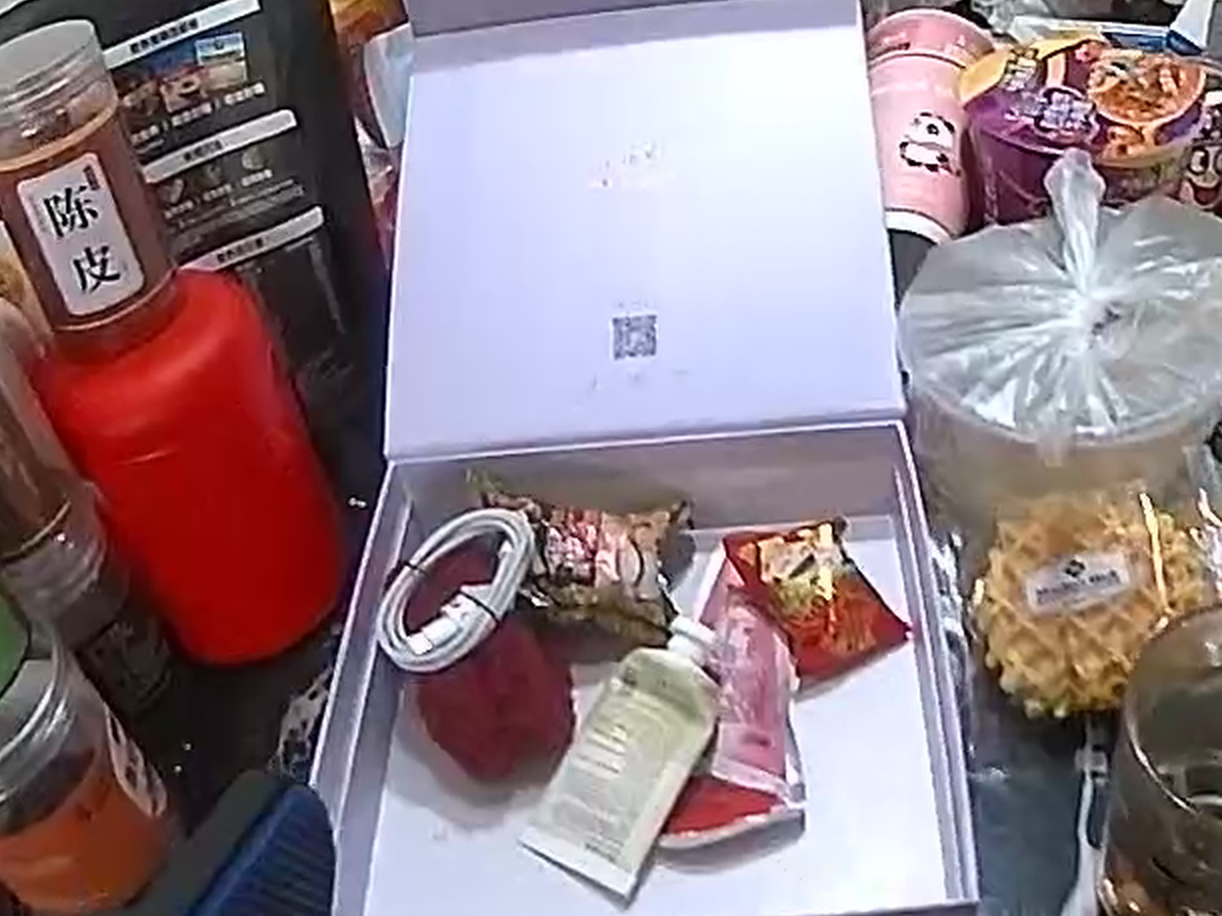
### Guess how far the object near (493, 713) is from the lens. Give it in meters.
0.423 meters

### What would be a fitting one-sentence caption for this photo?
An open pale box holding a few small items sits among jars, snacks and other packages on a cluttered surface.

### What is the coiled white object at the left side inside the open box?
A charging cable

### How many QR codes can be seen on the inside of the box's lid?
One

